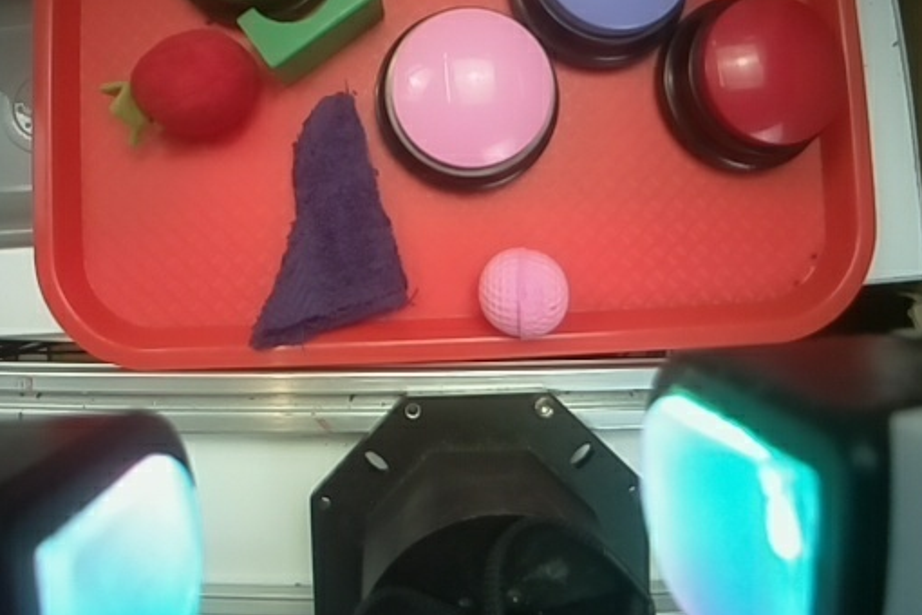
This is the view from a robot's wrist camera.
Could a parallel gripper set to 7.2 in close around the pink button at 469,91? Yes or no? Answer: Yes
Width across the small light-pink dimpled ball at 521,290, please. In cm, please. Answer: 3.9 cm
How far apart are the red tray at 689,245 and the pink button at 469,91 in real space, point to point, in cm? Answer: 13.2 cm
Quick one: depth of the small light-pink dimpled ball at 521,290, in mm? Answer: 259 mm
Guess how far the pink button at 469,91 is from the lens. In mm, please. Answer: 257 mm
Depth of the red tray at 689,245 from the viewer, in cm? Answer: 28.8 cm
